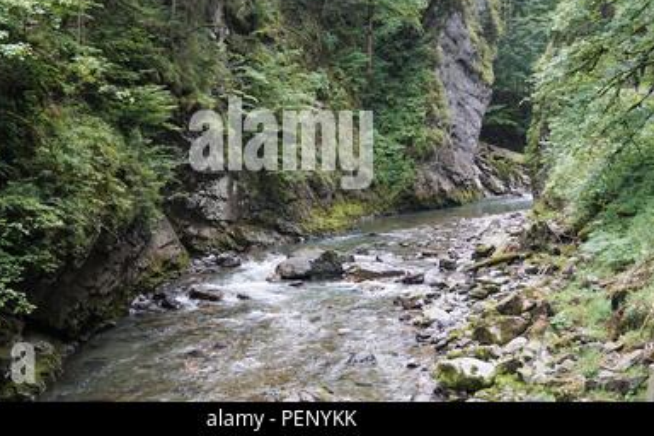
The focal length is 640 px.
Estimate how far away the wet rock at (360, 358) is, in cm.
867.2
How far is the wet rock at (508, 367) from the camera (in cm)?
718.0
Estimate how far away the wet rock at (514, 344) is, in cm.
790.0
